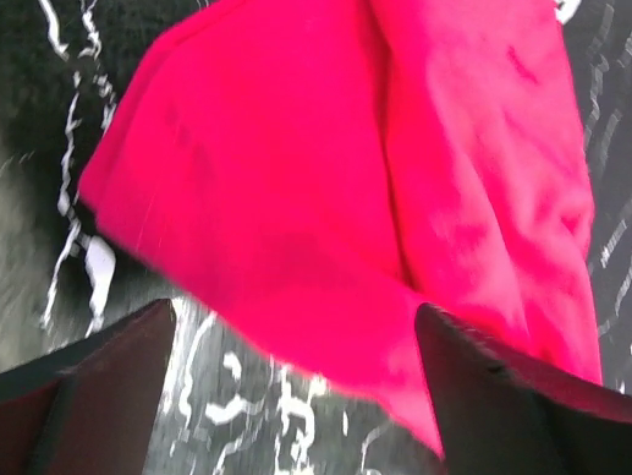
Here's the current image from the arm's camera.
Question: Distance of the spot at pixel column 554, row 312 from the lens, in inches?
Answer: Estimated at 8.5 inches.

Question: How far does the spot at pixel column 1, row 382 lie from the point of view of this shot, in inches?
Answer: 3.1 inches from the camera.

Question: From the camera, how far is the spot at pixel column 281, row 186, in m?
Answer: Somewhere near 0.160 meters.

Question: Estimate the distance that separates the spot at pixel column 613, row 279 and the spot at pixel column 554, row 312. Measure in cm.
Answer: Approximately 10.4 centimeters.

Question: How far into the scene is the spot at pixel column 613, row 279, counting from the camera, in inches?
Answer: 11.4 inches, roughly.

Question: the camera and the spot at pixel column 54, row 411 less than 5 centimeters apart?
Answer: no

